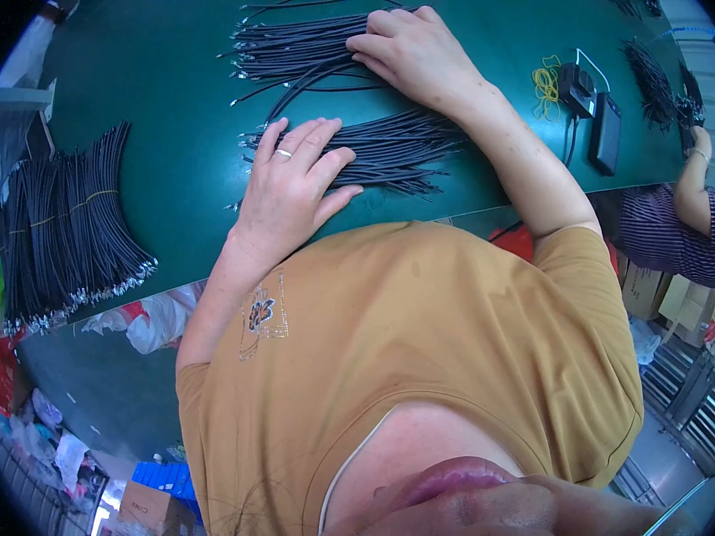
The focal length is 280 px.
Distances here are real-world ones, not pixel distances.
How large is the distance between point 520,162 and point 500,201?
109 millimetres

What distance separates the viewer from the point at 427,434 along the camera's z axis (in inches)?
5.36

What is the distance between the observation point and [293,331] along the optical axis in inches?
8.13

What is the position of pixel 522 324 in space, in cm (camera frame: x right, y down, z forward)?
(11.8, 4.1, 17.0)

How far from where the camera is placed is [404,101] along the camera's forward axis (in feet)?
0.888

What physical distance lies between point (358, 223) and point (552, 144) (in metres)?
0.325

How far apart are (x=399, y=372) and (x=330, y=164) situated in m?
0.188

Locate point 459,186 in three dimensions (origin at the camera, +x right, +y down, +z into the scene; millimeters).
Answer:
(128, -105, 323)

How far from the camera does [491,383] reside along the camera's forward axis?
14.5cm

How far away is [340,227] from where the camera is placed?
0.305 meters

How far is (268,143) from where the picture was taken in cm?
24.5

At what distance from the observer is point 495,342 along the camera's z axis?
162 millimetres

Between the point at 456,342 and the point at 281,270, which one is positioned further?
the point at 281,270

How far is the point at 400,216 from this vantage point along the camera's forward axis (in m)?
0.323

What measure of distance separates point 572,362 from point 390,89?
0.320m

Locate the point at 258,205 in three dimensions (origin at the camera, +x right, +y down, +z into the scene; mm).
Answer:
(-96, -60, 249)

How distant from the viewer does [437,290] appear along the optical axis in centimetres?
19.9

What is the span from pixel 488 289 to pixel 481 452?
0.126 m

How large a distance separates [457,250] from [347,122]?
0.605 feet
